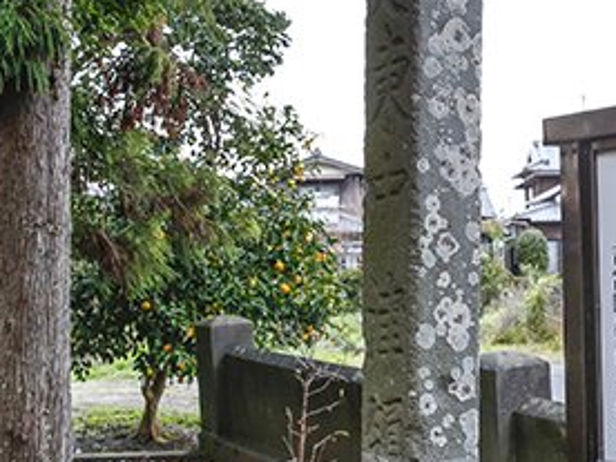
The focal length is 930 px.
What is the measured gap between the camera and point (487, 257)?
22.5 meters

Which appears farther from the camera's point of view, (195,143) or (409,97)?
(195,143)

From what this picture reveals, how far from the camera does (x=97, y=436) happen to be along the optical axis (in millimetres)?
10841

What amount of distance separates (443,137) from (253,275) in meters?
7.17

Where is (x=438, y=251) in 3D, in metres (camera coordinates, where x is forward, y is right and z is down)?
(2.79, 0.40, 0.06)

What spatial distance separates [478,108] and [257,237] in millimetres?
6724

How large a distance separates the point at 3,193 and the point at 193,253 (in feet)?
15.3

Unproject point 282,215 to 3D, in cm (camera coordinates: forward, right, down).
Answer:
(975, -23, -16)

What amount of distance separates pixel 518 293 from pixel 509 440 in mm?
15728

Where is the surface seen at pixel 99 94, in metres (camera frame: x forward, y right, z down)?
(6.97, -1.45, -0.98)

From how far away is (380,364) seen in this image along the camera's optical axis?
9.42 feet

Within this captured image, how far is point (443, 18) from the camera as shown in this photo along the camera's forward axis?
2.81m

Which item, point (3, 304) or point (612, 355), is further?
point (3, 304)

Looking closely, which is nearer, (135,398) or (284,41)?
(284,41)

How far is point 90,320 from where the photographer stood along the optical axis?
9.53 meters

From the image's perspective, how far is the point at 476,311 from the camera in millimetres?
2853

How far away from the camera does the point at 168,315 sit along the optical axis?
955cm

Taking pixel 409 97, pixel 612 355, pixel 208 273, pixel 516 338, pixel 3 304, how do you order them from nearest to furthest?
pixel 612 355 → pixel 409 97 → pixel 3 304 → pixel 208 273 → pixel 516 338

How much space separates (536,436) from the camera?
5285 millimetres

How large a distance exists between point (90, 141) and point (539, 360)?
11.0 ft

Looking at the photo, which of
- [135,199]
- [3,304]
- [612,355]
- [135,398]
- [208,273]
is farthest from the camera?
[135,398]

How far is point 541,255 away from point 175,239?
16129 millimetres

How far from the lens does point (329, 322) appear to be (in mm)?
10296
